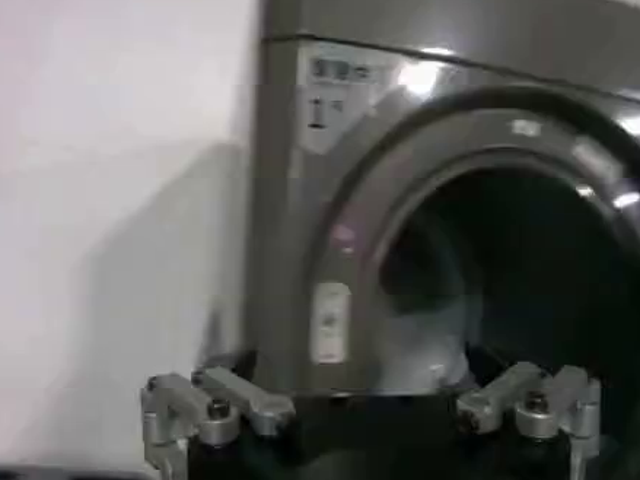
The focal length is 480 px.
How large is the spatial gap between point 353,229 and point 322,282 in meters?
0.06

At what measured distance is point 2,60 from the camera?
1.11 m

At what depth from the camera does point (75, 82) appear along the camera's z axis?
114.4 centimetres

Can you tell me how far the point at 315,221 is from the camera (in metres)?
0.50

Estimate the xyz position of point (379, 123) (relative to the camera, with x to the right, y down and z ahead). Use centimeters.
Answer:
(6.7, -12.9, 53.0)

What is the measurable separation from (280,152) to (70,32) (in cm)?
93.1

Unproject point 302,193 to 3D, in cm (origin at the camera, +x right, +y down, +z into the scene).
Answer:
(-1.7, -4.8, 50.0)

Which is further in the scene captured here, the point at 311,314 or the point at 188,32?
the point at 188,32

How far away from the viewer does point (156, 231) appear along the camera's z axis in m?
1.15

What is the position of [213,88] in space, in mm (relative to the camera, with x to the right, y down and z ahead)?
(-268, -384, 1235)

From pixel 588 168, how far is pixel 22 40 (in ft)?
3.97

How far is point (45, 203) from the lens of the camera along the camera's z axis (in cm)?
109.5

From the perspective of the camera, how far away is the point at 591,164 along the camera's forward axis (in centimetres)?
61.1

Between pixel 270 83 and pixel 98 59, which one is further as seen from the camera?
pixel 98 59

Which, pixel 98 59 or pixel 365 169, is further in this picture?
pixel 98 59

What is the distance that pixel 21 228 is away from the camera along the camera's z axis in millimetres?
1076

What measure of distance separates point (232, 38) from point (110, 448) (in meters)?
1.02

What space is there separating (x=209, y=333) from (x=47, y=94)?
66.1 centimetres

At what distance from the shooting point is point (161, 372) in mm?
1103

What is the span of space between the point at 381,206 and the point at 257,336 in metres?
0.19

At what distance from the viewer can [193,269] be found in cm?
116.1
